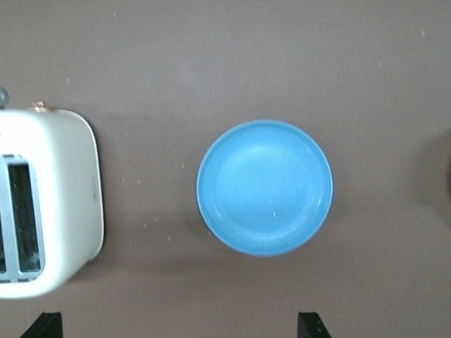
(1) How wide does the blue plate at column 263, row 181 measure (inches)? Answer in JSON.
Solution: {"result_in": 7.8}
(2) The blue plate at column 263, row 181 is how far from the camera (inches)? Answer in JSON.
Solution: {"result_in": 23.6}
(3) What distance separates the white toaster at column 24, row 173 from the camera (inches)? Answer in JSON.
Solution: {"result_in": 18.9}
